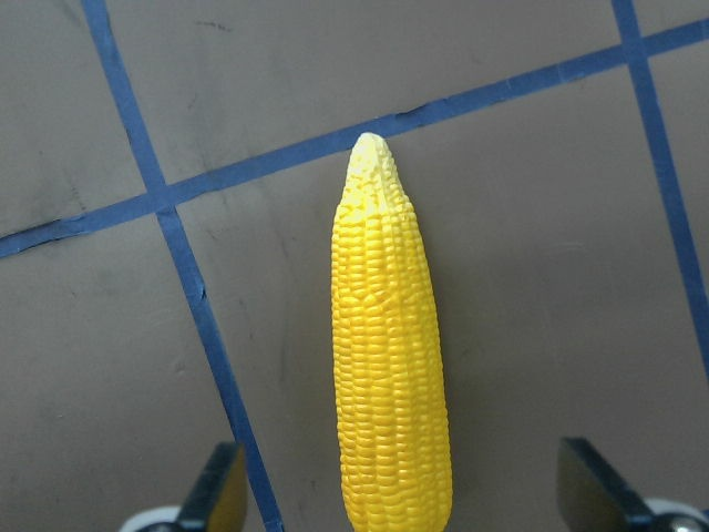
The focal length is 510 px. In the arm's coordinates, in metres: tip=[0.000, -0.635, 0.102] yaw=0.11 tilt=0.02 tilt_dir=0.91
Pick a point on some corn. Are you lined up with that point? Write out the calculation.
Corn: at (390, 398)
Going straight down, the gripper lands at: (385, 393)
Offset right in the picture: about 0.002 m
Offset up in the picture: about -0.001 m
Picture right, in the arm's axes = (cos(yaw), sin(yaw)) = (cos(0.11), sin(0.11)) = (0.994, 0.110)
Picture up, in the arm's axes = (-sin(yaw), cos(yaw)) = (-0.110, 0.994)
Move = offset right * picture right + offset up * picture up = 0.002 * (0.994, 0.110) + (-0.001) * (-0.110, 0.994) = (0.002, -0.001) m
New position = tip + move = (0.000, -0.635) + (0.002, -0.001) = (0.002, -0.636) m
Length of the move = sqrt(0.002^2 + (-0.001)^2) = 0.002 m
Lined up (within 0.02 m)? 0.002 < 0.02, so yes
